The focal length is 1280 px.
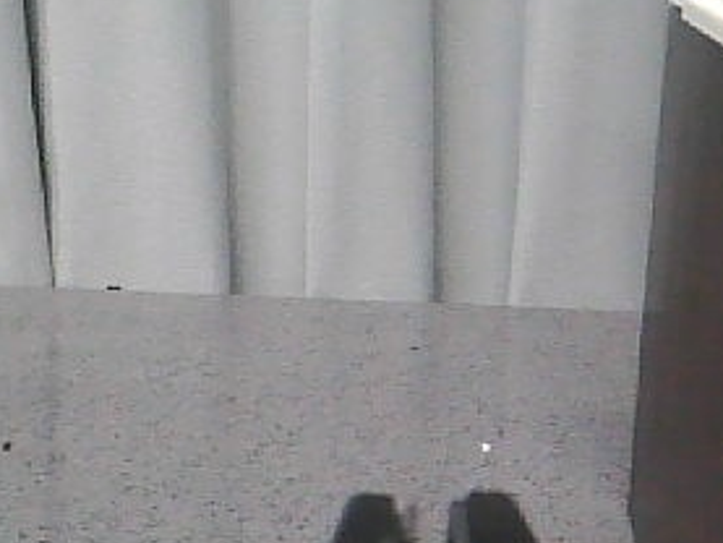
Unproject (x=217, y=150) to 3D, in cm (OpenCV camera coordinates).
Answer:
(-8.5, -7.2, 76.7)

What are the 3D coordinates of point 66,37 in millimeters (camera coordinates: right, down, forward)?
(-168, -134, 743)

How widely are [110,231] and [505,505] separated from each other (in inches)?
27.16

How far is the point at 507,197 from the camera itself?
77.1cm

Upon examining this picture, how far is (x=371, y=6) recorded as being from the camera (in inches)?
28.58

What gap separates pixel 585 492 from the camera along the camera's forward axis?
0.544m

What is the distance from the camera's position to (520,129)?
0.758m

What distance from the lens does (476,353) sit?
2.281 ft

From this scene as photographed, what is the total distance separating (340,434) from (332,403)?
3.4 centimetres

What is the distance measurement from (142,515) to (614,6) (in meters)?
0.392

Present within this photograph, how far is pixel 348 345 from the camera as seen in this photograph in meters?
0.706

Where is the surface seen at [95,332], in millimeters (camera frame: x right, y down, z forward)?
(-146, 33, 718)

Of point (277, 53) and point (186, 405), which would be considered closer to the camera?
point (186, 405)

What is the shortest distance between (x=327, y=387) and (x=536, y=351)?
0.409ft

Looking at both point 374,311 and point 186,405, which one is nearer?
point 186,405

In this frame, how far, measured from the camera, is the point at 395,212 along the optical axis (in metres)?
0.766

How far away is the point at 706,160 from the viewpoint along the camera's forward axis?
1.260 ft

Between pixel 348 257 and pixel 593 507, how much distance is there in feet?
0.934

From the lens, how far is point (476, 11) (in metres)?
0.746

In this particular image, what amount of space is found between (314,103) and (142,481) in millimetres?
277
